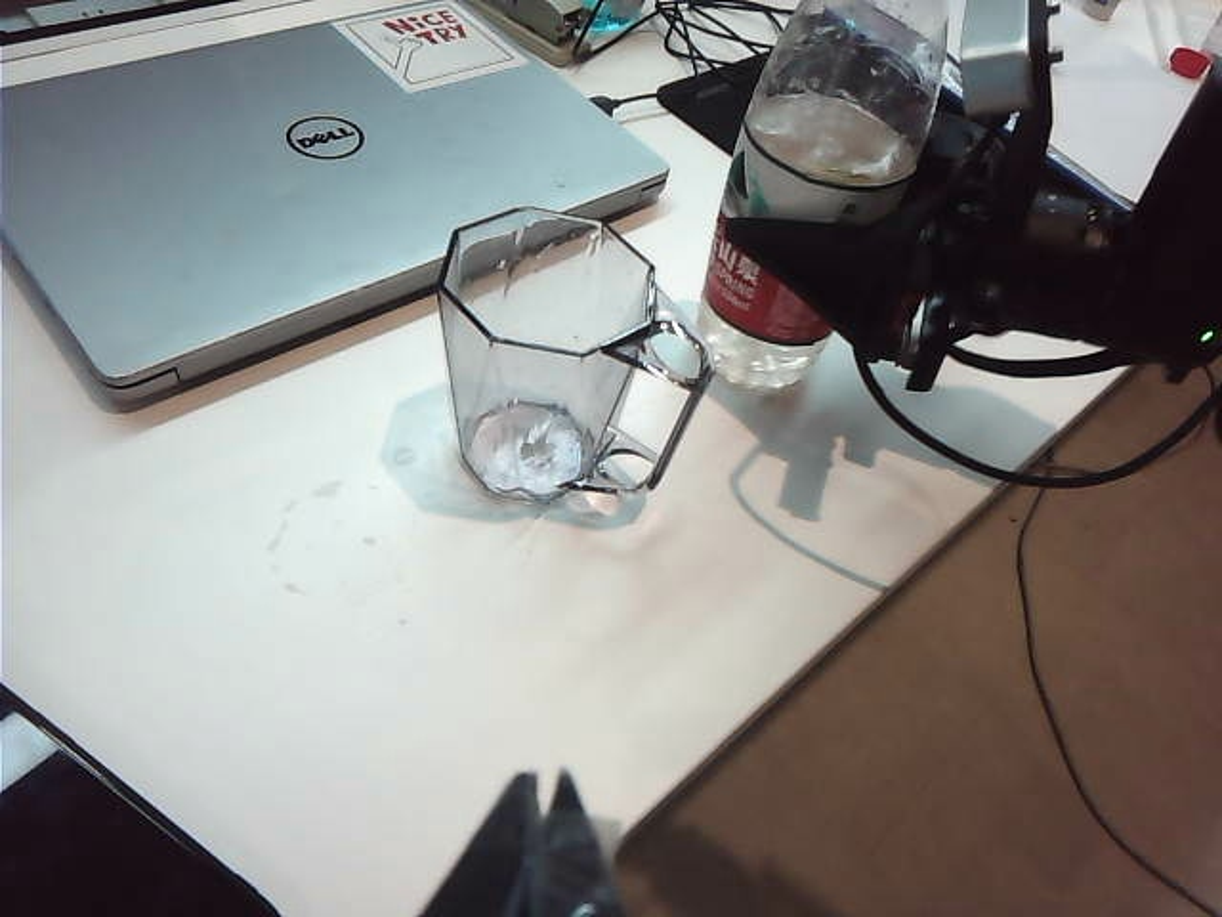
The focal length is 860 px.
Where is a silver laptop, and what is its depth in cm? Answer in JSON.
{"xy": [222, 201], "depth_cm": 43.0}
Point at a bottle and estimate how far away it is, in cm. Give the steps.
Position in the image: (837, 119)
Opposite edges: (733, 154), (890, 210)
Span in the image = sqrt((890 - 733)^2 + (210 - 154)^2) = 167 px
Physical span: about 6.8 cm
Distance from the camera = focal length * physical span / span in the image = 860 * 6.8 / 167 = 35.0 cm
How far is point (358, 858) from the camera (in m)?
0.281
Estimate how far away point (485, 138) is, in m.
0.503
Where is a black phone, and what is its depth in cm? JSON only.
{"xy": [86, 849], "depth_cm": 26.0}
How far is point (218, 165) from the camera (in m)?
0.446
